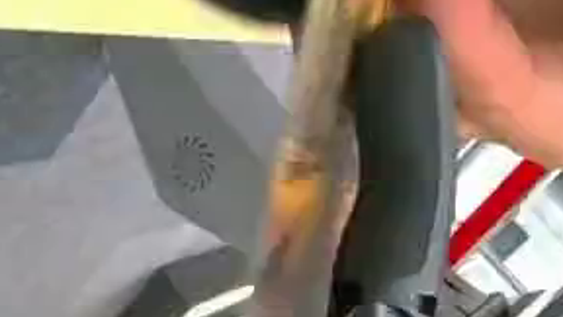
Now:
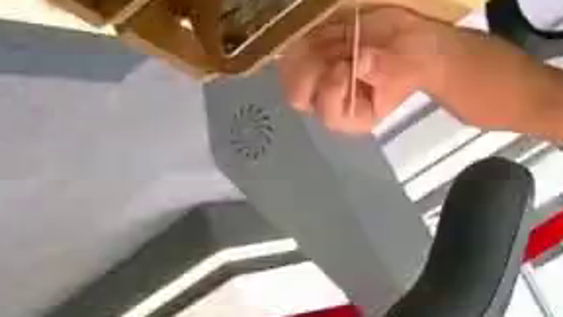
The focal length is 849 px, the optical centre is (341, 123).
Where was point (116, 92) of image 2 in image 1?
[51, 167]
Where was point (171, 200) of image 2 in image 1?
[130, 271]
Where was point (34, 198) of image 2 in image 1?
out of view
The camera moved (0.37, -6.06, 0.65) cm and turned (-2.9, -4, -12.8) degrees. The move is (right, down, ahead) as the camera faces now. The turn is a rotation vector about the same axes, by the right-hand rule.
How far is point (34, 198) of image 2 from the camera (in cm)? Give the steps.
In image 1: out of view, so can't triangulate
Estimated depth ≈ 246.5 cm
